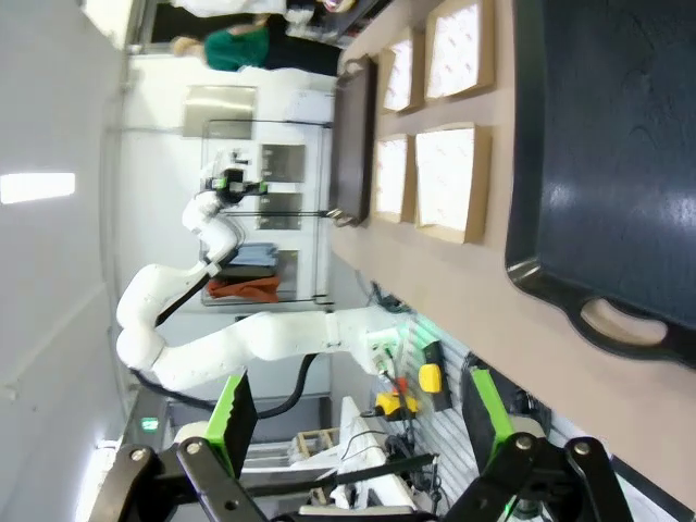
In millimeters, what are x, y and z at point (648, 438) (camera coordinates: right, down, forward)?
(228, 130, 223)

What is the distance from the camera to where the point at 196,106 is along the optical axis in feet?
12.296

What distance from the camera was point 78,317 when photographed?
9.585 ft

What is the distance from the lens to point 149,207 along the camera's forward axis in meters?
3.829

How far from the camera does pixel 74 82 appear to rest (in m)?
2.430

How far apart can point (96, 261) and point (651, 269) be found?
420.5 centimetres

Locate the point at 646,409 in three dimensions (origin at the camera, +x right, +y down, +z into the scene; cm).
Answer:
(22.6, 10.7, 23.1)

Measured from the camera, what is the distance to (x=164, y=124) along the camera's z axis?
12.174 ft

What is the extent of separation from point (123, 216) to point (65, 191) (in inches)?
46.56

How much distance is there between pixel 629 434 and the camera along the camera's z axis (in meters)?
0.243

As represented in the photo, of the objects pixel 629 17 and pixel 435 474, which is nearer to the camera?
pixel 629 17

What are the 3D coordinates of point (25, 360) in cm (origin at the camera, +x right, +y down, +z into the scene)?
(-221.5, 61.1, 196.1)

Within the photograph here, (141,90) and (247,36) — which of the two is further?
(141,90)

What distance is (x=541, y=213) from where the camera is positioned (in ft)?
1.150

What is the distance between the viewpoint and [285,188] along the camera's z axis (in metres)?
4.106

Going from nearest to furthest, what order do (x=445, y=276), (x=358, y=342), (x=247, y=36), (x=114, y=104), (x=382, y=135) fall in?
(x=445, y=276)
(x=382, y=135)
(x=358, y=342)
(x=247, y=36)
(x=114, y=104)

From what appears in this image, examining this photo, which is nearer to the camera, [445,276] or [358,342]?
[445,276]

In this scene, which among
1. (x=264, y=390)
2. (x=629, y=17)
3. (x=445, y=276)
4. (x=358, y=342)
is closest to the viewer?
(x=629, y=17)

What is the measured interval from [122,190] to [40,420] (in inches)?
101.51

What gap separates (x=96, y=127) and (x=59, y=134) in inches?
31.16

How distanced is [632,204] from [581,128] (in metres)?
0.087

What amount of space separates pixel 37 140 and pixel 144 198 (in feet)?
5.803

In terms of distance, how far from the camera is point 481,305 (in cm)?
45.4
